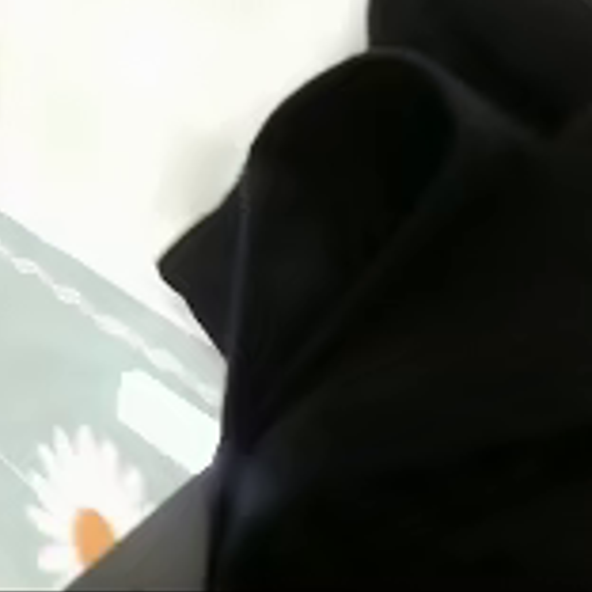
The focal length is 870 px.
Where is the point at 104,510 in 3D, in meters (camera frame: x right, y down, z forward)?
(-0.097, 0.109, 0.433)

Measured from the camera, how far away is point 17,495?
1.603 feet

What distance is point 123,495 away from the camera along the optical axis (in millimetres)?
420

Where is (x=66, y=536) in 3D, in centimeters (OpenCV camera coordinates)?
(-12.5, 13.1, 46.1)

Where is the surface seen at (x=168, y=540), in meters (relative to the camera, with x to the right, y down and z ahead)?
(-0.022, 0.042, 0.146)

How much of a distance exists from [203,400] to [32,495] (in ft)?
0.564

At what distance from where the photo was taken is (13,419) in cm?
47.6

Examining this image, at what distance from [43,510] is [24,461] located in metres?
0.030

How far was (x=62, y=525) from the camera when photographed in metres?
0.463

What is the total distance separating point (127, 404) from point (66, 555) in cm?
11.8

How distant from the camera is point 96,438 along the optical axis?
16.84 inches

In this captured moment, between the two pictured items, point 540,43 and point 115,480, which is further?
point 115,480

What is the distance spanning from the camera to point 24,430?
0.471 meters

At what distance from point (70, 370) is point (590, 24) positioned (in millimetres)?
290

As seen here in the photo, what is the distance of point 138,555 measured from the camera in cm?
14.2

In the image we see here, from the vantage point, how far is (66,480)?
453mm

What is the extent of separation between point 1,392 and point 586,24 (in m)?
0.361

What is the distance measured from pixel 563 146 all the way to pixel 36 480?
1.134 feet

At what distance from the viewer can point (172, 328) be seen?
1.214 feet

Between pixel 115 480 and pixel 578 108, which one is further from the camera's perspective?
pixel 115 480
